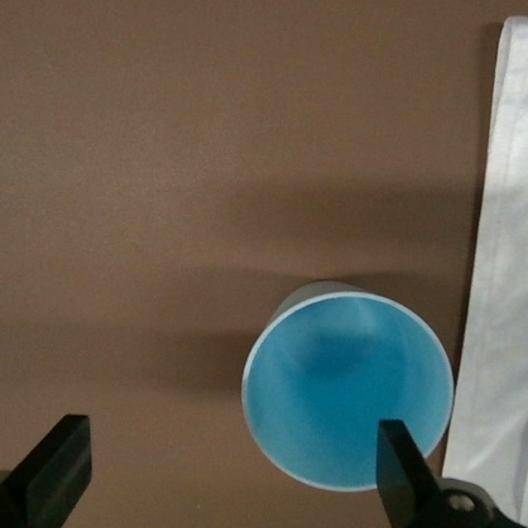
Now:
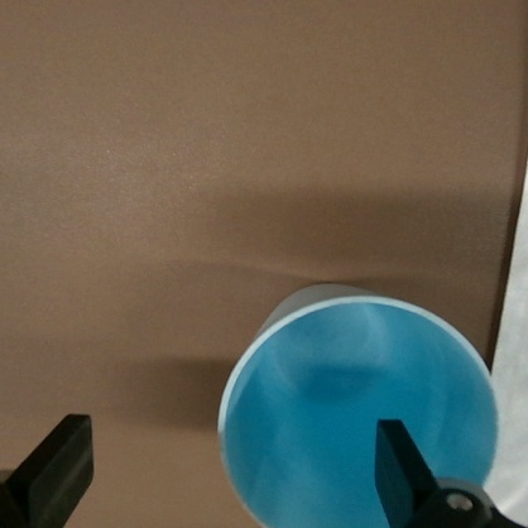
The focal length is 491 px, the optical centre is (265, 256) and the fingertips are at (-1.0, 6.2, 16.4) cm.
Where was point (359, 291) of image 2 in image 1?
[351, 287]
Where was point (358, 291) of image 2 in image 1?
[350, 287]
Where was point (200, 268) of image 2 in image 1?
[212, 264]
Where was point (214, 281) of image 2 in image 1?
[225, 275]
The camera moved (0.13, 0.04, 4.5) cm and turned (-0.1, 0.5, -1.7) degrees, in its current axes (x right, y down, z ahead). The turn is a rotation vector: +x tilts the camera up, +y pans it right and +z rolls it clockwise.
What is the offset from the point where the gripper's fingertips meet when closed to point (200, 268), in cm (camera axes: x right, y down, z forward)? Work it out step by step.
Match in image 1: (212, 264)
Lens distortion: small, but the shift is too small to rely on once the turn is undone
Depth ≈ 21.1 cm
Right of the camera = (x − centre x) × depth ÷ focal length = (200 − 265) × 21.1 ÷ 491 = -2.8 cm
Down from the camera = (y − centre y) × depth ÷ focal length = (268 − 256) × 21.1 ÷ 491 = 0.5 cm
From the fingertips = (right, down, depth) − fingertips = (-2.8, 0.5, 21.1) − (-1.0, 6.2, 16.4) = (-1.8, -5.7, 4.7) cm
Between the fingers? no
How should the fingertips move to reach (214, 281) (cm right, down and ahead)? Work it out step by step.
Match in image 1: (225, 275)
Lens distortion: small
Without the rotation = (225, 275) rotated by (0.1, -0.5, 1.7) degrees = (220, 273)
Shift in y = 273 − 281 = -8 px, too small to triangulate
Depth ≈ 21.1 cm
Right of the camera = (x − centre x) × depth ÷ focal length = (214 − 265) × 21.1 ÷ 491 = -2.2 cm
Down from the camera = (y − centre y) × depth ÷ focal length = (281 − 256) × 21.1 ÷ 491 = 1.1 cm
From the fingertips = (right, down, depth) − fingertips = (-2.2, 1.1, 21.1) − (-1.0, 6.2, 16.4) = (-1.2, -5.1, 4.7) cm
Between the fingers? no
